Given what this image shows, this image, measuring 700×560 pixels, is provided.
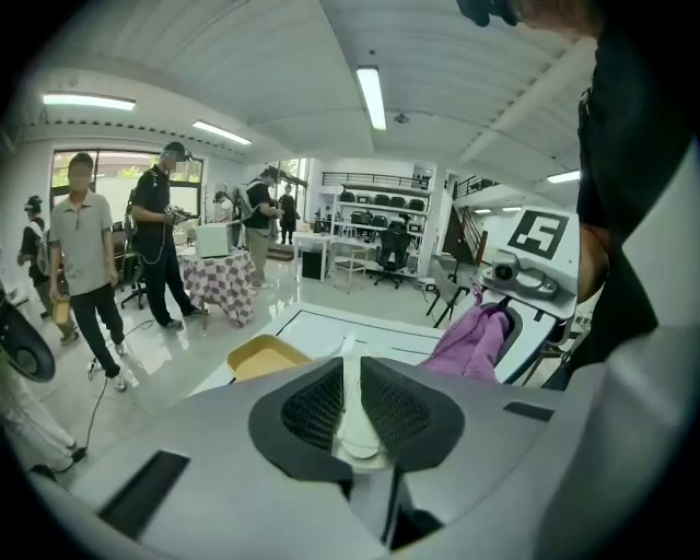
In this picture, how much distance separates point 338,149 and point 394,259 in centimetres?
319.8

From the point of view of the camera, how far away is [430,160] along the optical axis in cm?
320.5

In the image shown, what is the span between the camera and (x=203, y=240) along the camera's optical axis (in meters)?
1.13

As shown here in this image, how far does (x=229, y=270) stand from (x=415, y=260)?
3.83m

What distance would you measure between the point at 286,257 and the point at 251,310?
109.45 inches

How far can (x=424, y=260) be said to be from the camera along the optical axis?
3.99 metres

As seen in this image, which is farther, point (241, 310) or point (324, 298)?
point (324, 298)

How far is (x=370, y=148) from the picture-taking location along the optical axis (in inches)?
128.20

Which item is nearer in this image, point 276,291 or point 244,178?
point 276,291

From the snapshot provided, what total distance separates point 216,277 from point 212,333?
649mm

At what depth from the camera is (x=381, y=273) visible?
12.218 ft

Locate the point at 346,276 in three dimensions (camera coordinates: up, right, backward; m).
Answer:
(0.059, -0.105, -3.440)

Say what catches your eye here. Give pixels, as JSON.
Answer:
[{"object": "lid", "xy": [356, 429]}]

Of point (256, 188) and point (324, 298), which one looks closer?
point (256, 188)

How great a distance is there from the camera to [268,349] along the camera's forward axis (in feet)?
1.15

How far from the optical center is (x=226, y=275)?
1254 mm

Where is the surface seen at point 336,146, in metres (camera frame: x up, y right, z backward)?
(3.406, -0.380, -3.557)

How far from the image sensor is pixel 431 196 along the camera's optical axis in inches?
136.45
